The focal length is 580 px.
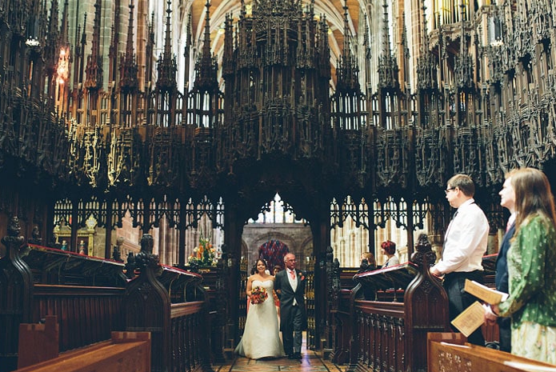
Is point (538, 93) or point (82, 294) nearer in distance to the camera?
point (82, 294)

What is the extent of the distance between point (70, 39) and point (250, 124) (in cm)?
630

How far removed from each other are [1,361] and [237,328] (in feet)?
20.7

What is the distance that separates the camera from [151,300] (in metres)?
3.88

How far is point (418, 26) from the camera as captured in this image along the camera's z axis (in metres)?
11.6

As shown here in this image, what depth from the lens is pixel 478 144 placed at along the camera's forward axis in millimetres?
10015

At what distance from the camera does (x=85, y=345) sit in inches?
183

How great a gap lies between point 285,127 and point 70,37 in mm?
6880

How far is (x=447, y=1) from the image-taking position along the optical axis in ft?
45.2

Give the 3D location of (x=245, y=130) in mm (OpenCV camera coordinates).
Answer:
(-540, -917, 9601)

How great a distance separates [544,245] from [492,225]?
831cm

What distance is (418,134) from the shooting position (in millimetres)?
10215

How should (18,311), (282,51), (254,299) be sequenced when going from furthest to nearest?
(282,51) > (254,299) > (18,311)

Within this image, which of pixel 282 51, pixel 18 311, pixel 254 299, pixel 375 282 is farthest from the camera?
pixel 282 51

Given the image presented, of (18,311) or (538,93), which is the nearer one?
(18,311)

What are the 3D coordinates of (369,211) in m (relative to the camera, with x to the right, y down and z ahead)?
(1.64, 0.46, 10.55)

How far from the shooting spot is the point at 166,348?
12.8 feet

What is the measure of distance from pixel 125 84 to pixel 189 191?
2.26 metres

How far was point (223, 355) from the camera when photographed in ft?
25.3

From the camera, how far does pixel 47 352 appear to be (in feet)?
9.36

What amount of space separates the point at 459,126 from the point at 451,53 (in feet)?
15.9

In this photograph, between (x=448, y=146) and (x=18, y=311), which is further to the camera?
(x=448, y=146)

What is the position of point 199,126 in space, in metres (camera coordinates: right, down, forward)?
(-1.39, -1.05, 10.34)
